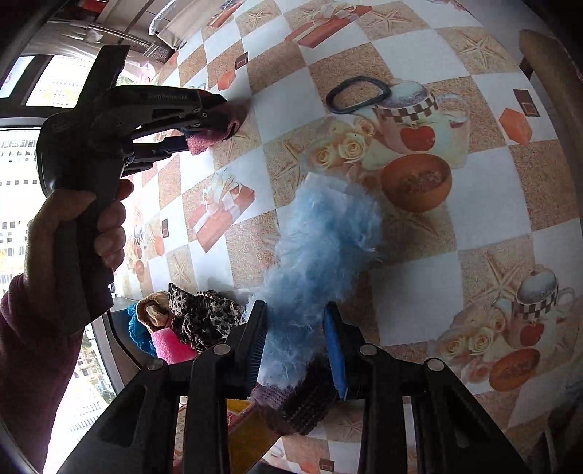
Which is more close to camera, the spot at (113, 224) or the spot at (359, 83)? Answer in a sentence. Depth-wise, of the spot at (113, 224) and the spot at (359, 83), the nearer is the spot at (113, 224).
Would you say the spot at (203, 338) or the spot at (153, 228) is farther from the camera? Answer in a sentence. Between the spot at (203, 338) and the spot at (153, 228), the more distant from the lens is the spot at (153, 228).
Would the spot at (314, 128) be more than 20 cm from the camera in this shot? no
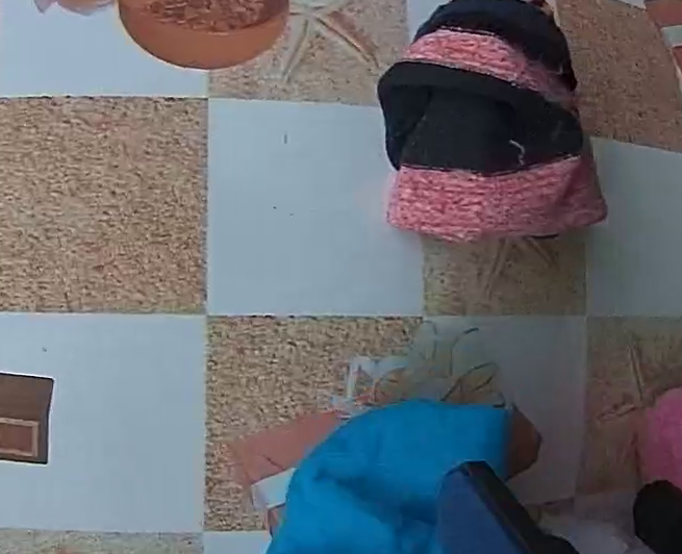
Which is more close to camera, the spot at (111, 457) or the spot at (409, 351)? Answer in a sentence. Depth-wise, of the spot at (111, 457) and the spot at (409, 351), the nearer is the spot at (111, 457).
Would you say the spot at (513, 22) or the spot at (675, 444) is farther from the camera? Answer in a sentence. Between the spot at (513, 22) and the spot at (675, 444), the more distant from the lens is the spot at (675, 444).
Would the spot at (126, 305) be more than 30 cm from the camera in this shot? no
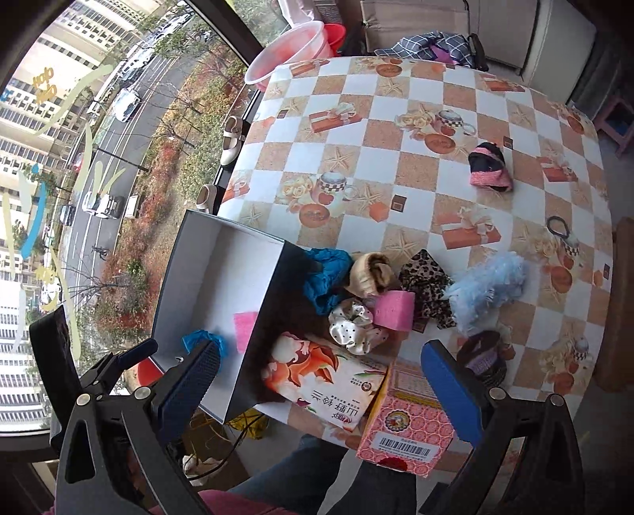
Which is more close to camera, the spot at (447, 406) or the spot at (226, 174)? Answer in a sentence. Depth-wise, of the spot at (447, 406) and the spot at (226, 174), the nearer is the spot at (447, 406).
Would the spot at (300, 171) be more than 20 cm from the camera in this shot? yes
